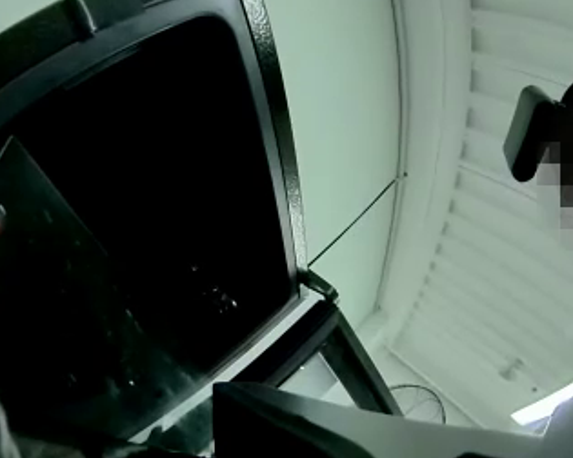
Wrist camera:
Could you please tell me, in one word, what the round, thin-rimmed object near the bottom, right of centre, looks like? Wheel
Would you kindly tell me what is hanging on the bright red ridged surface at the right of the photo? The ridged surface at the right is actually a pale greenish-white, not bright red.
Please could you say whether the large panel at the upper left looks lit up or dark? Mostly dark
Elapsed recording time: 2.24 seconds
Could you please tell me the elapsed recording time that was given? The elapsed recording time given was 2.24 seconds.
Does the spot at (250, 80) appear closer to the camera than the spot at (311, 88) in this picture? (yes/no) yes
